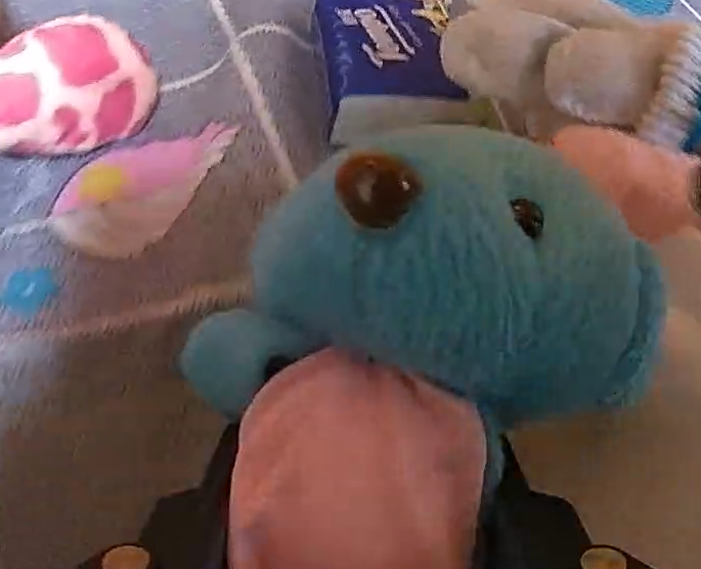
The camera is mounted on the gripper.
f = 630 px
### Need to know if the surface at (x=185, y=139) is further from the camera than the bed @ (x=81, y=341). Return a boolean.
True

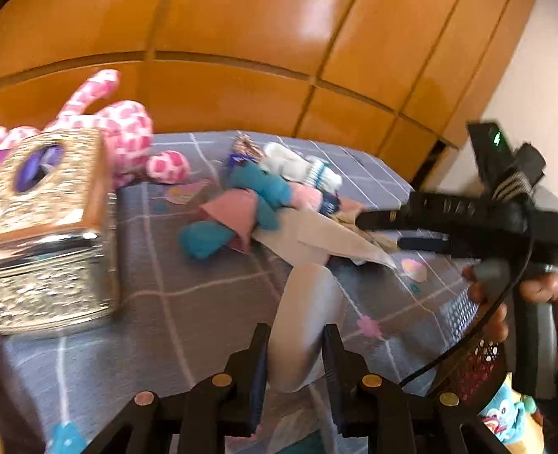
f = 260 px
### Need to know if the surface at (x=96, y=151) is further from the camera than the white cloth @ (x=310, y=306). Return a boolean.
True

